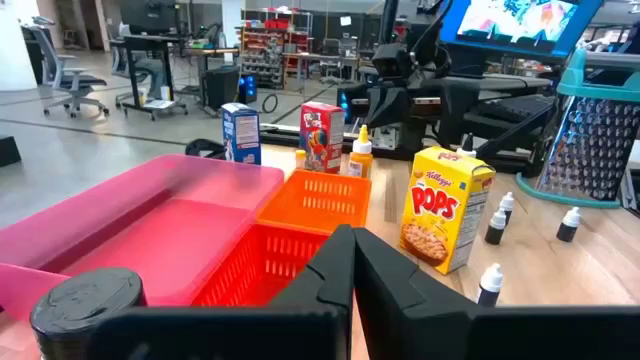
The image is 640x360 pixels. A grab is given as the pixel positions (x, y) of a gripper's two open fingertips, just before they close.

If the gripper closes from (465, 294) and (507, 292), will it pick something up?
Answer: Yes

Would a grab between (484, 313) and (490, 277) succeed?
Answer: No

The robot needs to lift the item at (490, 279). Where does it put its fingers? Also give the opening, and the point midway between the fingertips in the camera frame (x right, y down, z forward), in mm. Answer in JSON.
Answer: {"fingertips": [[469, 294], [505, 294]], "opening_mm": 37, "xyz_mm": [159, 107, 311]}

